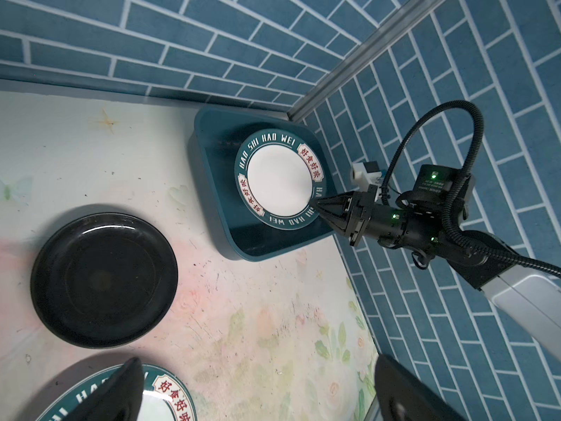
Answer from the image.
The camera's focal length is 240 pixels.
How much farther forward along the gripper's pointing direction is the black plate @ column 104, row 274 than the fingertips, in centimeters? 17.0 cm ahead.
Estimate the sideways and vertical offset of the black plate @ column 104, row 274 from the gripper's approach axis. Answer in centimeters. In gripper coordinates, pointing the fingers straight at the black plate @ column 104, row 274 calls for a shift of 18.9 cm left and 9.1 cm down.
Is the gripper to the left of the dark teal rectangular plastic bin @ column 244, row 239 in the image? No
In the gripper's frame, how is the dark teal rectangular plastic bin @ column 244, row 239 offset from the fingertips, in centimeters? Shift 2.7 cm left, 13.3 cm down and 32.1 cm forward.
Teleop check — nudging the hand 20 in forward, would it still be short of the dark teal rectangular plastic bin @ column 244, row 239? No
